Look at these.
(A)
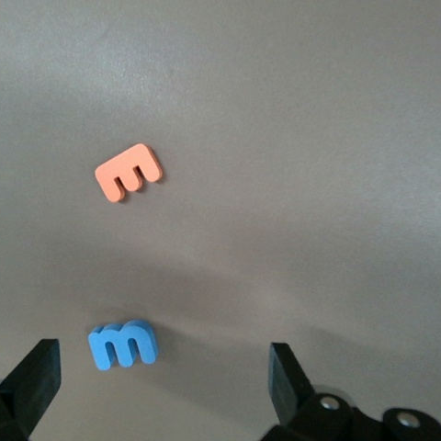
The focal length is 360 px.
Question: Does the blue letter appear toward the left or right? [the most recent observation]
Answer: left

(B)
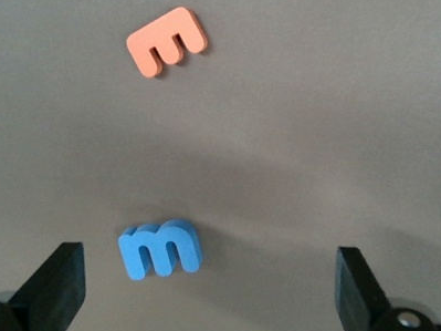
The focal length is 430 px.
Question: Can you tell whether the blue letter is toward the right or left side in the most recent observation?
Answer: left

